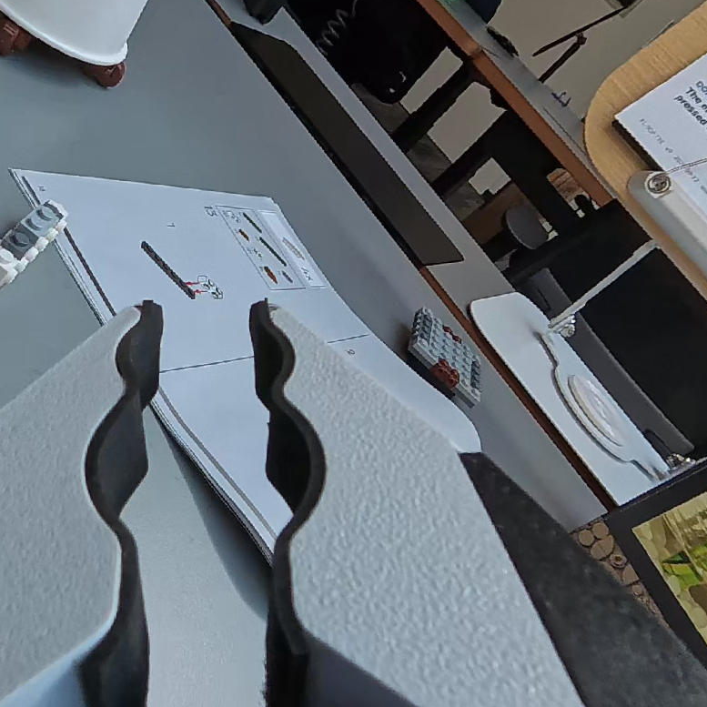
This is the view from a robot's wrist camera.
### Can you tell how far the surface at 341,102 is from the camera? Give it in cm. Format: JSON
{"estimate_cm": 66.5}

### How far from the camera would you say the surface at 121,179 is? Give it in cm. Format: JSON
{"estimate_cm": 31.5}

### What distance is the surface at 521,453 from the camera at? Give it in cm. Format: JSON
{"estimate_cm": 45.7}

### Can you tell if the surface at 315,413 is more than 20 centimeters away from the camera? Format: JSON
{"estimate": false}

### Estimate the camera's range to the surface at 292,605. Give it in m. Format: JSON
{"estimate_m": 0.074}

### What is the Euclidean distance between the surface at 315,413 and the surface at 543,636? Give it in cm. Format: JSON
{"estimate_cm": 4.1}

